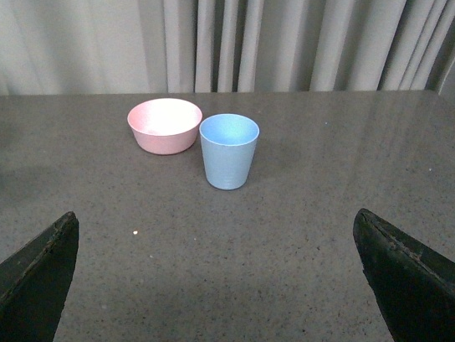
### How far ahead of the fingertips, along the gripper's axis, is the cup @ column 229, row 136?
Looks like 13 inches.

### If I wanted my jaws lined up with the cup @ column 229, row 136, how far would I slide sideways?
Close to 2 inches right.

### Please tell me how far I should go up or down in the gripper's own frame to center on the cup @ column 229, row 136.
You'd move 6 inches down.

